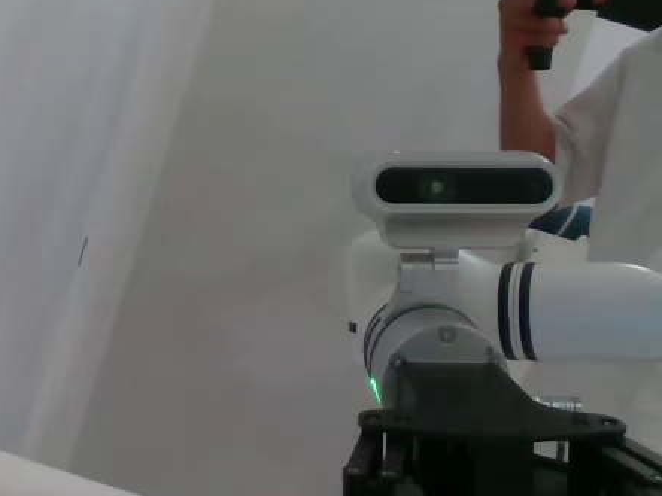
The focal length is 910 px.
Q1. What's the range from the camera to point (x=653, y=109)? Give it in centimetres. Answer in JSON.
A1. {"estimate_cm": 95}

Q2. Between point (x=510, y=175) and point (x=164, y=303), how far is it? Give it in centimetres. Answer in JSON.
A2. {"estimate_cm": 116}

Q3. How far does the camera sit from point (x=510, y=175)? Give it in centimetres. Answer in JSON.
A3. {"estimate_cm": 49}

Q4. Could you estimate how far point (x=334, y=96) is from the camera? Give it in centimetres. Answer in JSON.
A4. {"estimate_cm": 156}

Q5. the depth at point (x=182, y=252)? Give it in centimetres. Answer in JSON.
A5. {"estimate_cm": 157}

Q6. Where along the depth axis is point (x=11, y=355), counting from the camera? Give it in centimetres. Answer in JSON.
A6. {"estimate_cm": 109}

